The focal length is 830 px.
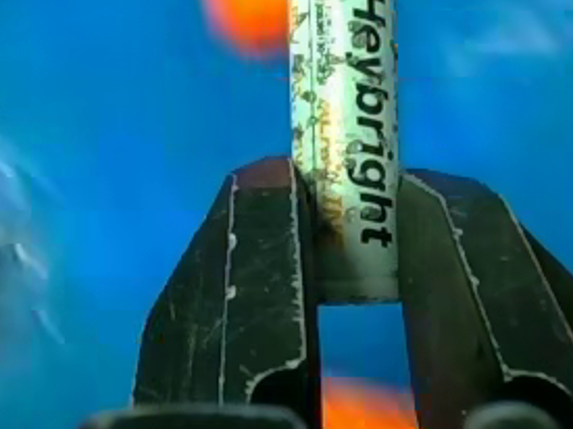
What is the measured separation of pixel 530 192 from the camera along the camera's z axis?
0.172m

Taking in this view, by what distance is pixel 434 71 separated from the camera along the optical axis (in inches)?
6.98

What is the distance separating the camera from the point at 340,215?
0.101 meters

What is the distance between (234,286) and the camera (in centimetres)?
7.3

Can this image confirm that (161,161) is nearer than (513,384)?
No

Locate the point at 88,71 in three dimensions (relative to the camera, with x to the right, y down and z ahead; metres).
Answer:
(-0.042, -0.030, 0.174)

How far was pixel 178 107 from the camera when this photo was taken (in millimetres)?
174

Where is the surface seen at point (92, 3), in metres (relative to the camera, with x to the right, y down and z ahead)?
(-0.042, -0.046, 0.177)

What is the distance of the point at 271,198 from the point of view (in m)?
0.091

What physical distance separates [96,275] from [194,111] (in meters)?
0.040

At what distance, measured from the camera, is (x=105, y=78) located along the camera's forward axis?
174 millimetres

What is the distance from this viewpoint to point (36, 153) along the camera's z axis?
17.0 cm

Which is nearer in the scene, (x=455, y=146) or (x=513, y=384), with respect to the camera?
(x=513, y=384)

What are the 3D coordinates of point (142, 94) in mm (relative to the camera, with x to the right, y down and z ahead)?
(-30, -25, 174)

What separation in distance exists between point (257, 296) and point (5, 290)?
0.107 m

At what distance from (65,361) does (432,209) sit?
97 millimetres

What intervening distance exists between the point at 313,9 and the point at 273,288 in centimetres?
4.7

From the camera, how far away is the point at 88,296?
0.539 ft

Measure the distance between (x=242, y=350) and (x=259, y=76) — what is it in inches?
4.62
